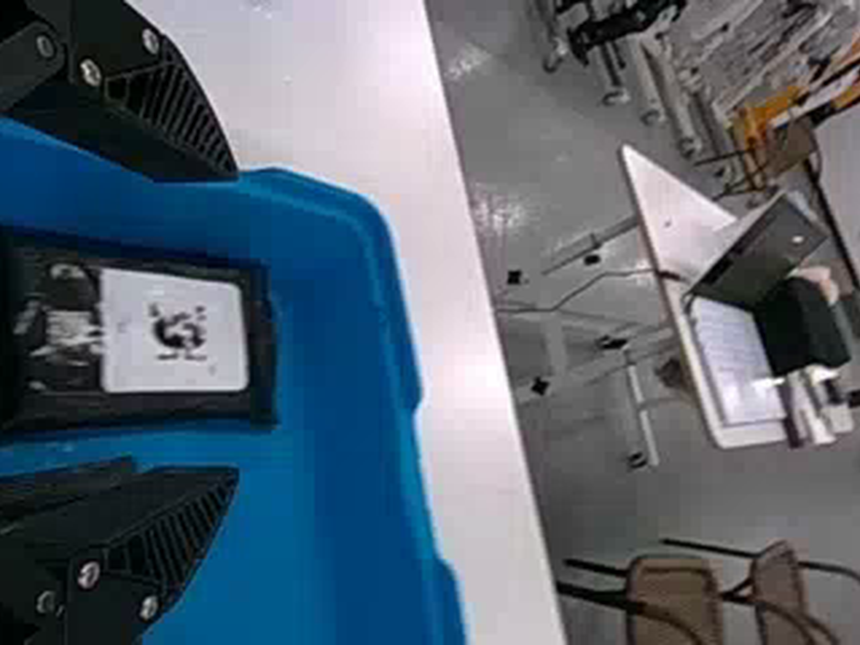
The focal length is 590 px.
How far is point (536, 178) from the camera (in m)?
2.438
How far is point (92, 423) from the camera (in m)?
0.246
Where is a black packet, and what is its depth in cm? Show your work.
Position in the image: (103, 329)
Edge pixels: (113, 247), (118, 424)
Apparent size = √((118 − 113)² + (424 − 247)²) = 177 px
True size ≈ 8.3 cm
Distance from the camera = focal length × true size / apparent size = 590 × 8.3 / 177 = 27.7 cm
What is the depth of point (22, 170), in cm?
23.1
